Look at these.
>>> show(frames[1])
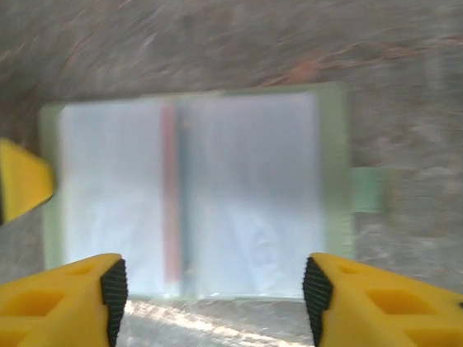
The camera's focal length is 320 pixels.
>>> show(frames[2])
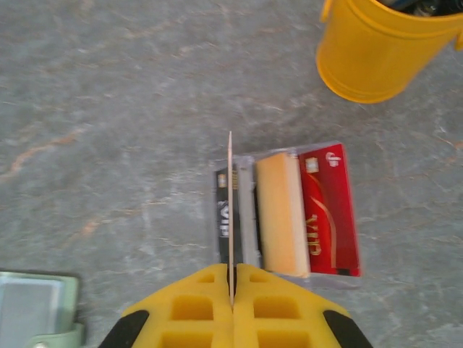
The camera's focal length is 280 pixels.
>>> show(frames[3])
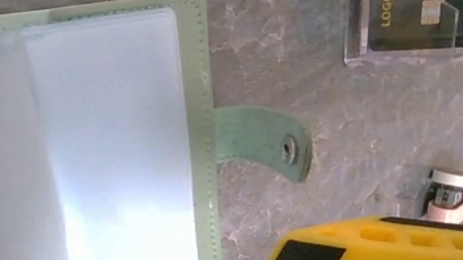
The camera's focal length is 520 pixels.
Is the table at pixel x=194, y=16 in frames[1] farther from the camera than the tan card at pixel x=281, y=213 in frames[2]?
No
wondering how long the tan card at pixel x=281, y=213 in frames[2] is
Around 87mm
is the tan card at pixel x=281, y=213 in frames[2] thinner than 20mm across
No
